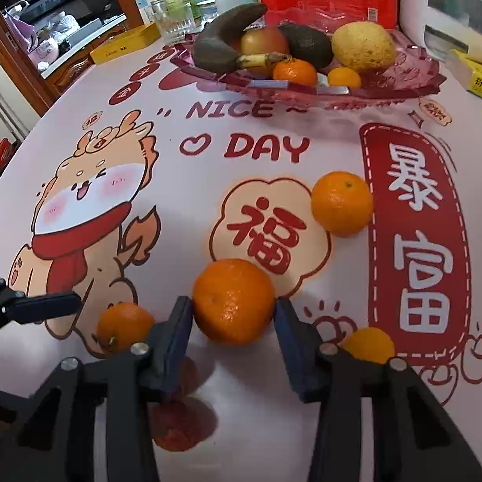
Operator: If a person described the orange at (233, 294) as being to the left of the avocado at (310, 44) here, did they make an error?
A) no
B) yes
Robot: A
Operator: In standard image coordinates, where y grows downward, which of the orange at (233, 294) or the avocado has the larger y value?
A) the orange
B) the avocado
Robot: A
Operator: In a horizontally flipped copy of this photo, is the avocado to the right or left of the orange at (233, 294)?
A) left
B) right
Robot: A
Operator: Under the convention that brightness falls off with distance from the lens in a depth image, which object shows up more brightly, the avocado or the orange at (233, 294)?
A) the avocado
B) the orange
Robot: B
